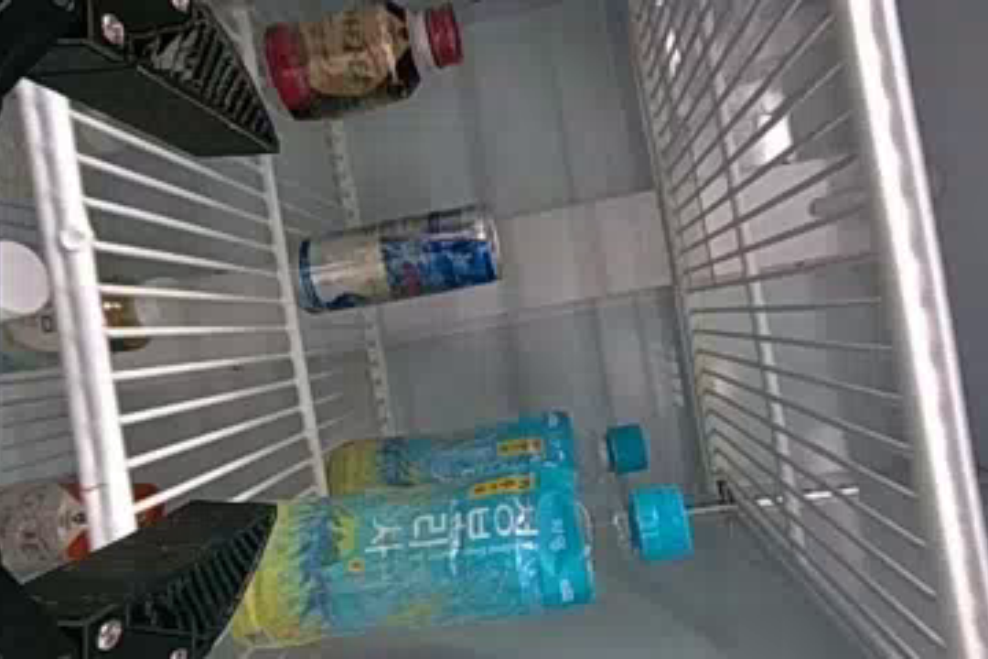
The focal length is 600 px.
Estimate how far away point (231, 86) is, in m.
0.149
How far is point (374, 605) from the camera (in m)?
0.249
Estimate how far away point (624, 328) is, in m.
0.539
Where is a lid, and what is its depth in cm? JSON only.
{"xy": [662, 531], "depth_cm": 25.1}
